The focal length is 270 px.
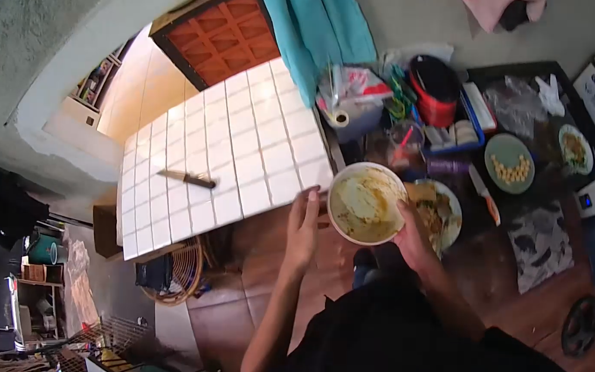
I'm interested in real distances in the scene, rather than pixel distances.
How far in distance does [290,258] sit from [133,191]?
0.72m

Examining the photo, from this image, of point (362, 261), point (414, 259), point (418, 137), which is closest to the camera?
point (414, 259)

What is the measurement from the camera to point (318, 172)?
65.4 cm

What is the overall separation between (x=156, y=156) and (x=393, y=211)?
790 mm

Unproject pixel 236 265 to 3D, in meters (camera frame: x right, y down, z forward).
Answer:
(-0.386, 0.487, 1.574)

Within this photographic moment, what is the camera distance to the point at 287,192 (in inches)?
26.02

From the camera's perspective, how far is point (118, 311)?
1.80 meters

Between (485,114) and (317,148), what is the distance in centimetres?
61.8

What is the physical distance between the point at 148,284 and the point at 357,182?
1.34 meters

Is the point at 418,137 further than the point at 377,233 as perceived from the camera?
Yes

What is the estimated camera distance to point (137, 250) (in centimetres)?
75.2

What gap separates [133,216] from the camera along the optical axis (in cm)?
78.6

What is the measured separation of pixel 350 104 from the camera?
68.6 cm

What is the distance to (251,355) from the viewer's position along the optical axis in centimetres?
38.0

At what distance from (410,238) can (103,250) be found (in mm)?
1345

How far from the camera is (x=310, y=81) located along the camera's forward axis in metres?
0.66

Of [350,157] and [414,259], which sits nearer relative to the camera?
[414,259]

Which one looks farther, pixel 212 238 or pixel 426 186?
pixel 212 238

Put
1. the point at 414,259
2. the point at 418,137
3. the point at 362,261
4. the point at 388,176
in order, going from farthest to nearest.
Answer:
the point at 362,261, the point at 418,137, the point at 388,176, the point at 414,259

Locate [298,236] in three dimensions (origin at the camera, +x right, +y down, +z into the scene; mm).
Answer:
(1, 83, 429)

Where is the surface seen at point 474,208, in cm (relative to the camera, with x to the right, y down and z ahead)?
(75.5, 8.1, 95.0)

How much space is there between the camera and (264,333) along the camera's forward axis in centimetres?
39.0

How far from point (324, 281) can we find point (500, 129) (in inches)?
45.49
